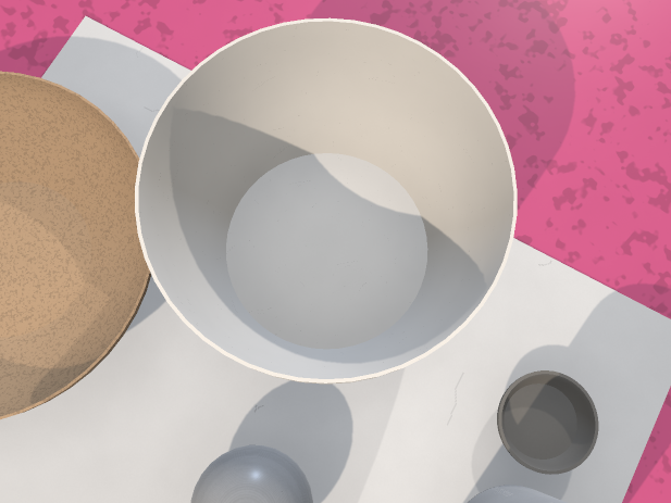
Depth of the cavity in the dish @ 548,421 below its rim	0.013 metres
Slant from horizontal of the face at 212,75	89°
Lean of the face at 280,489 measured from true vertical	51°
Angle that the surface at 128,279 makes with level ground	38°
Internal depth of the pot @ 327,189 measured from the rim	0.101 metres
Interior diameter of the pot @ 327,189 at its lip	0.150 metres
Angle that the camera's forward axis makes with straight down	13°
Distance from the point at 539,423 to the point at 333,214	0.156 metres
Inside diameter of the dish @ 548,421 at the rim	0.047 metres
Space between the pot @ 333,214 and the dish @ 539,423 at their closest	0.054 metres
